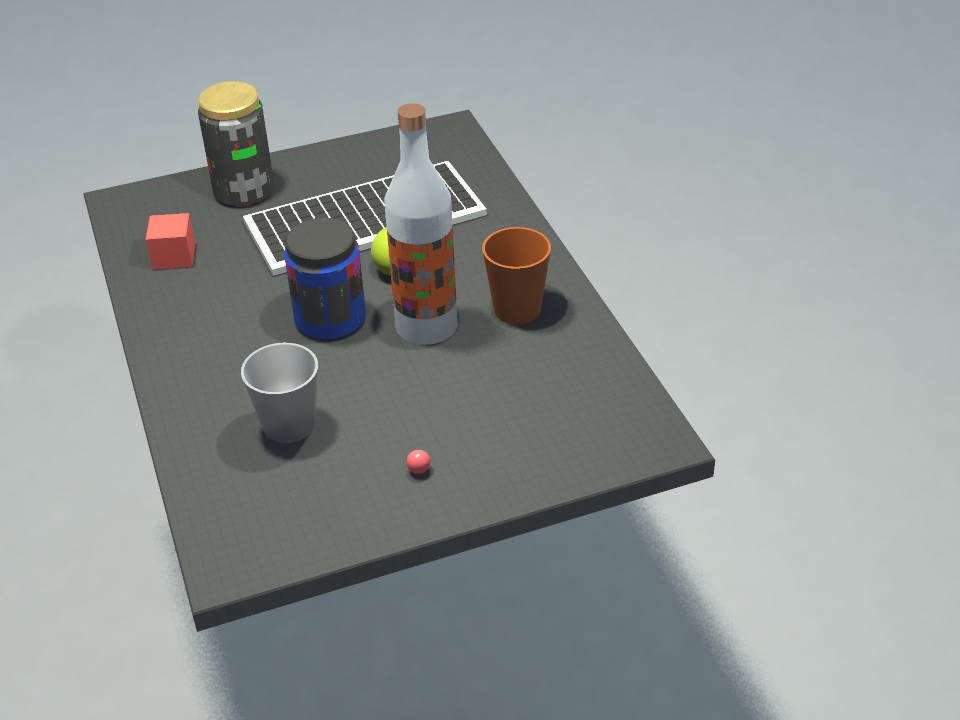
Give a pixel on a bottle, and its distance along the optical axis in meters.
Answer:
(420,238), 1.521 meters

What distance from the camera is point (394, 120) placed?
351.2cm

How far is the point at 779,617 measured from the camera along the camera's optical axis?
7.495ft

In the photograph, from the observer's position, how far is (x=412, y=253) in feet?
5.037

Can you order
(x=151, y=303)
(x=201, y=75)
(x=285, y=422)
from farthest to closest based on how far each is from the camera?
(x=201, y=75)
(x=151, y=303)
(x=285, y=422)

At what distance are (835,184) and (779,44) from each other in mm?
690

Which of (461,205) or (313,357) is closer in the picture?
(313,357)

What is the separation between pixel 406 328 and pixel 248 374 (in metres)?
0.220

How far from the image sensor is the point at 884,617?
2.278 m

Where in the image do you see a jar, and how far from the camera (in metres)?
(235,143), 1.780 metres

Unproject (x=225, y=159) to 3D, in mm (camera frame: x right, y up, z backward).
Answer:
(-339, 267, -1796)

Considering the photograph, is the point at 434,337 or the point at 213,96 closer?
the point at 434,337

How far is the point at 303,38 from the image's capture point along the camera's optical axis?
12.660 ft

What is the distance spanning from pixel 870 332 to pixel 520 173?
0.954 m

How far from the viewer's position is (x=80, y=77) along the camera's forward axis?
3727 millimetres

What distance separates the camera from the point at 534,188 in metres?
3.261

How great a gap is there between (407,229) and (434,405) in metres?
0.203

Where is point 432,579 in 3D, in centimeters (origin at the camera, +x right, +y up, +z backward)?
(-8.3, -38.5, -236.7)

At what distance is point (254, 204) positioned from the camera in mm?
1856
